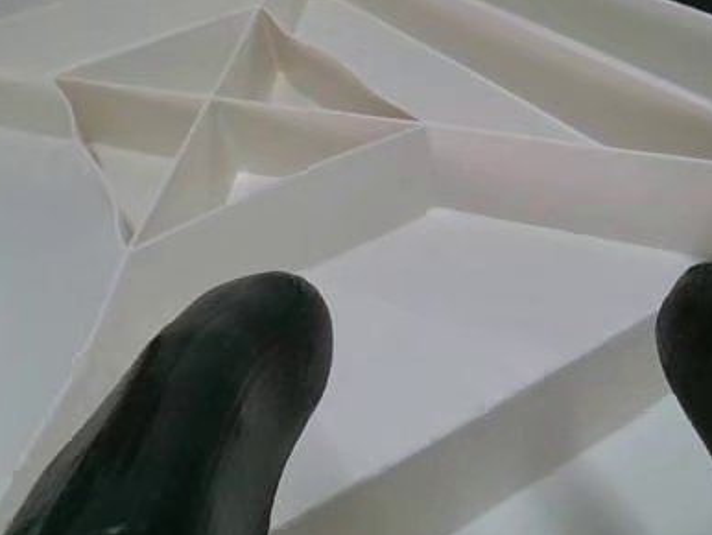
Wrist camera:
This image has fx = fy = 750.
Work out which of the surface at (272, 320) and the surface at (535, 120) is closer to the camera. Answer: The surface at (272, 320).
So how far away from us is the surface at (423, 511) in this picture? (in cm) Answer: 14.8 centimetres.
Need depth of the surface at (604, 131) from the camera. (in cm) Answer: 26.5 centimetres.
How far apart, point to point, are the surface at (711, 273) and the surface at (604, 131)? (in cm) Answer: 18.9 centimetres.
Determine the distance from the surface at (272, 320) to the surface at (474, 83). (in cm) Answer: 25.8 centimetres.
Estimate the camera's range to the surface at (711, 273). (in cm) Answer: 8.8 centimetres.
